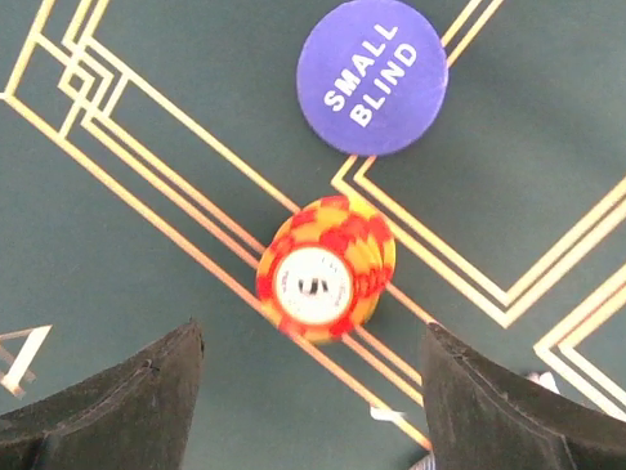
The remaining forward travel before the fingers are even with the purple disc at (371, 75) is 7 cm.
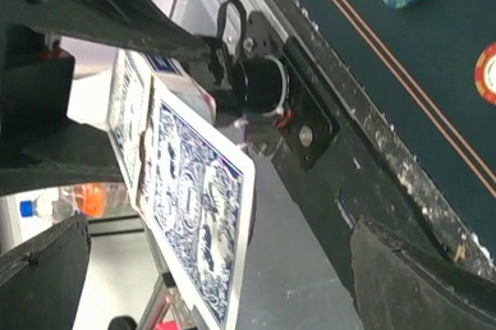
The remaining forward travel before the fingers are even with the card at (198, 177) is 2 cm.
